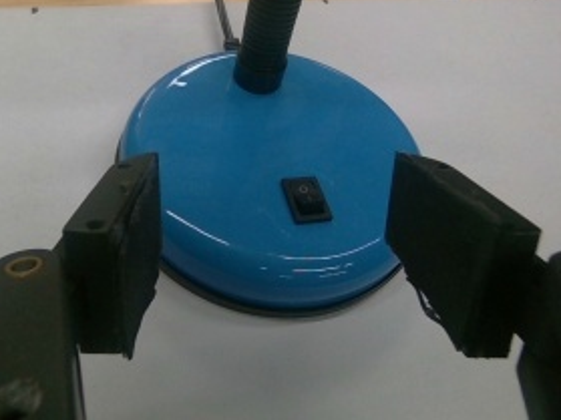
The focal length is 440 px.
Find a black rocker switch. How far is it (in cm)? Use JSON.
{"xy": [308, 199], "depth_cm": 16.7}
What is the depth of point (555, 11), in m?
0.352
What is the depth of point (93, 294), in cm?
7.3
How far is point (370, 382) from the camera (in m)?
0.155
